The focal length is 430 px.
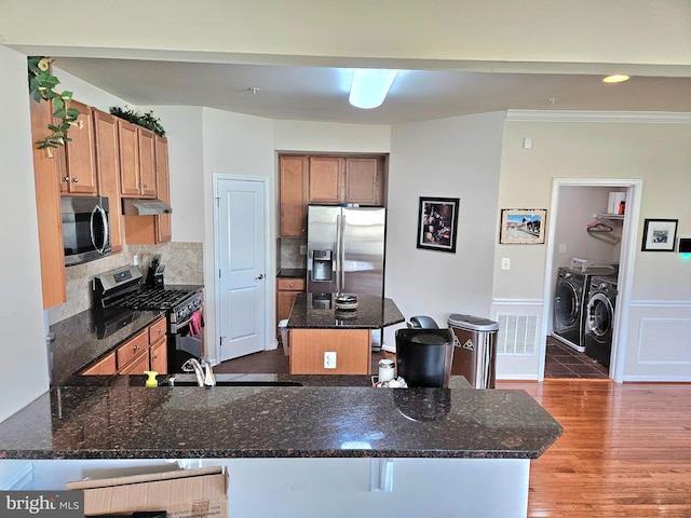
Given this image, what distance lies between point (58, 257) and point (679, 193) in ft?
16.2

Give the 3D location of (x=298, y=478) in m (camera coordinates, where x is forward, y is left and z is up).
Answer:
(1.24, 0.14, -0.64)

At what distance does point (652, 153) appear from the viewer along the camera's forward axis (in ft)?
13.0

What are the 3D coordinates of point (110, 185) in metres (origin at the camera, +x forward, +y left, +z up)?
(2.99, 1.65, 0.52)

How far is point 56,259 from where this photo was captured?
5.82 feet

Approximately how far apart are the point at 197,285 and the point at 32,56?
284 centimetres

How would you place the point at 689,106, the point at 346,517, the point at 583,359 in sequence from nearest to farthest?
the point at 346,517
the point at 689,106
the point at 583,359

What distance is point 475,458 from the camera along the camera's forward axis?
116 centimetres

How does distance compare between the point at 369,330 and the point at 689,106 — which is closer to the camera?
the point at 369,330

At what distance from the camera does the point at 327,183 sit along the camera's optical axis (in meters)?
5.03

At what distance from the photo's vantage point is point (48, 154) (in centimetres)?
161

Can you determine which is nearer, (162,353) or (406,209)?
(162,353)

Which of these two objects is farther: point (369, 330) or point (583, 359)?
point (583, 359)

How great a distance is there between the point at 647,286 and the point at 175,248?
4583 millimetres

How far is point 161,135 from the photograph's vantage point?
387 cm

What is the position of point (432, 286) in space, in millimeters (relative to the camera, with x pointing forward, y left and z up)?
(4496, -919, -291)

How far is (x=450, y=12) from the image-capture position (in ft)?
4.50

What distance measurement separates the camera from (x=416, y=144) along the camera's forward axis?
452cm

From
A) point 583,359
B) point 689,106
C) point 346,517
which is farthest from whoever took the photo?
point 583,359

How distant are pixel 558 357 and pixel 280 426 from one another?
4.52m

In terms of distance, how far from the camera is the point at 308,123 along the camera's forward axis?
184 inches

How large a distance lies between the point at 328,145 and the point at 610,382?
12.5 ft

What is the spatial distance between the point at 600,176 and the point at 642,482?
102 inches
